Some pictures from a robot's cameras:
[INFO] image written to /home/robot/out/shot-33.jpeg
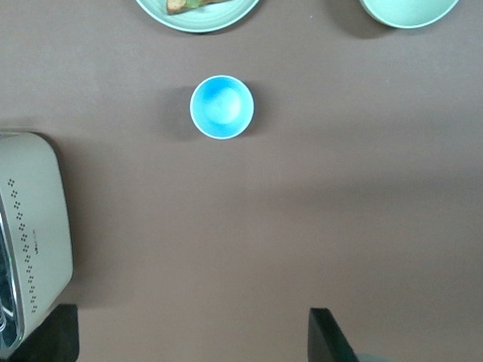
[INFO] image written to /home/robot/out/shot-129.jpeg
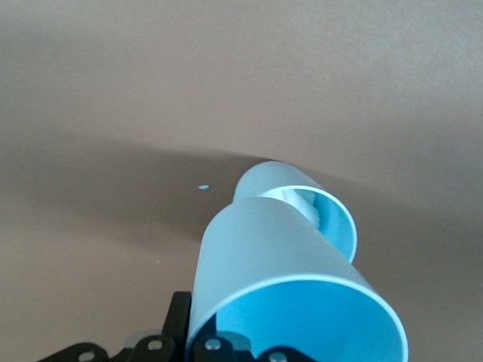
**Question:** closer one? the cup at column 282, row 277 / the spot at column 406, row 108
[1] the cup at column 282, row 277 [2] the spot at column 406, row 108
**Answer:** 1

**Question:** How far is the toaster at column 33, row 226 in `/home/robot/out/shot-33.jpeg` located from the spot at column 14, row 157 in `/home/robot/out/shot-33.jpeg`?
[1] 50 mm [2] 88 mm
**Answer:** 2

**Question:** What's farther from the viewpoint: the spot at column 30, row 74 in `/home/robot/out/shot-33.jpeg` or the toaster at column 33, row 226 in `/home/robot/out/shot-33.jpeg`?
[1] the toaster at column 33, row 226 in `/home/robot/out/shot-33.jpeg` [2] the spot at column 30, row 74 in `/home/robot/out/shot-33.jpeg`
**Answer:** 2

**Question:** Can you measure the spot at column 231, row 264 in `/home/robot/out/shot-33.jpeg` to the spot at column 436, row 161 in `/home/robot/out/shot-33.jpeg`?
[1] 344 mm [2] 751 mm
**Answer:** 1

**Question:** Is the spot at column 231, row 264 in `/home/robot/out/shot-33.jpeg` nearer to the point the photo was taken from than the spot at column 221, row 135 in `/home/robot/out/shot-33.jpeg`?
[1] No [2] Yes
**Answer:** 1

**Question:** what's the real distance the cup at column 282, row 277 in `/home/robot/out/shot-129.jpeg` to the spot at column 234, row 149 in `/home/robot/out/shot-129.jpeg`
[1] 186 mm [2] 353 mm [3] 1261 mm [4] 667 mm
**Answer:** 1

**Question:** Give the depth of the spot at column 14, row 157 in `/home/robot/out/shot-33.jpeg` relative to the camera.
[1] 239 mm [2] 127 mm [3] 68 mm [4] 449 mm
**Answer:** 4

